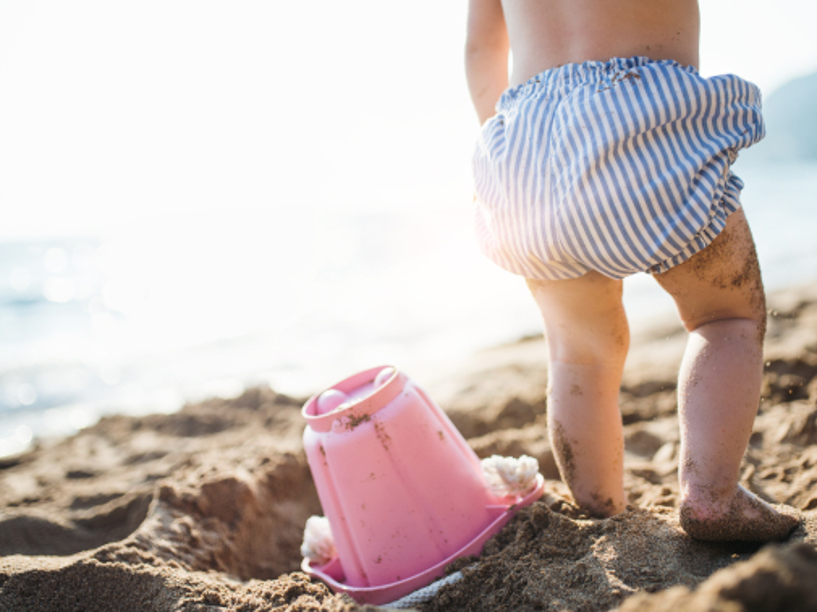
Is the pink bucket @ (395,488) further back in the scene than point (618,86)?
yes
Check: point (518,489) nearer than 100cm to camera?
yes
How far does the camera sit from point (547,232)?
roughly 45cm
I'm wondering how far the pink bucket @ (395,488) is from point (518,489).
roughly 10cm
